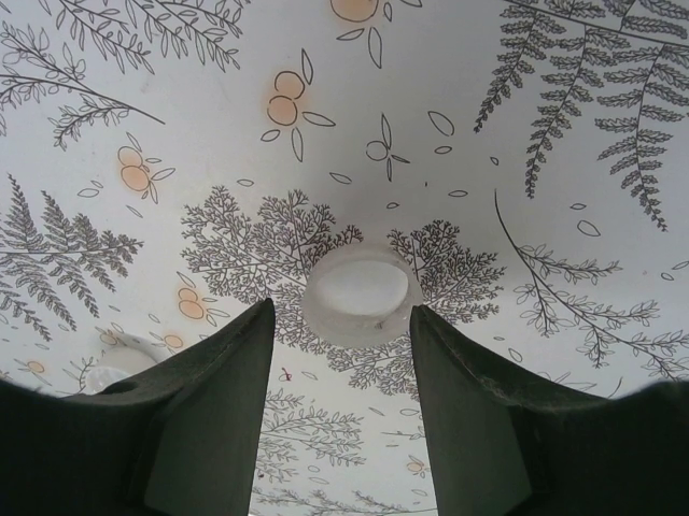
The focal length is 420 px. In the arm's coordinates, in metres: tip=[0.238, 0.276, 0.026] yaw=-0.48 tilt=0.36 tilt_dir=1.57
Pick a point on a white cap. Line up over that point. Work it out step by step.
White cap: at (361, 290)
Where the gripper would land: (347, 289)
Error right in the image: about 0.005 m
Error up in the image: about -0.001 m
Image right, in the arm's axes = (cos(yaw), sin(yaw)) = (cos(-0.48), sin(-0.48)) = (0.887, -0.462)
Image up, in the arm's axes = (-sin(yaw), cos(yaw)) = (0.462, 0.887)
Move = error right * image right + error up * image up = 0.005 * (0.887, -0.462) + (-0.001) * (0.462, 0.887) = (0.004, -0.003) m
New position = tip + move = (0.238, 0.276) + (0.004, -0.003) = (0.242, 0.273) m
Length of the move = sqrt(0.004^2 + (-0.003)^2) = 0.005 m
Lined up to begin with (within 0.02 m)? 0.005 < 0.02, so yes
